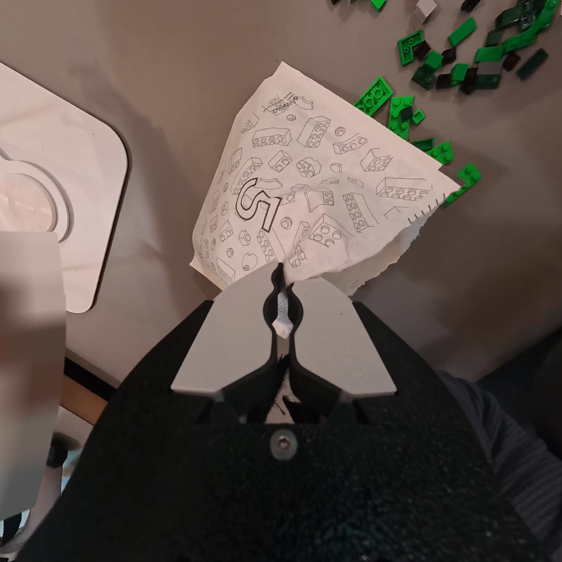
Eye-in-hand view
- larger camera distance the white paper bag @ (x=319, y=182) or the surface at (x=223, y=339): the white paper bag @ (x=319, y=182)
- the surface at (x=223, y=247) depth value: 16.7 centimetres
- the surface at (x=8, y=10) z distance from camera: 19.8 centimetres
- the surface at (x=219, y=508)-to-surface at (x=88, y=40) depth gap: 15.7 centimetres
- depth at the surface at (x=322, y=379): 6.7 centimetres
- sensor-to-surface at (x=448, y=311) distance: 24.4 centimetres
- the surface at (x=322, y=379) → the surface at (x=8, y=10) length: 37.4 centimetres
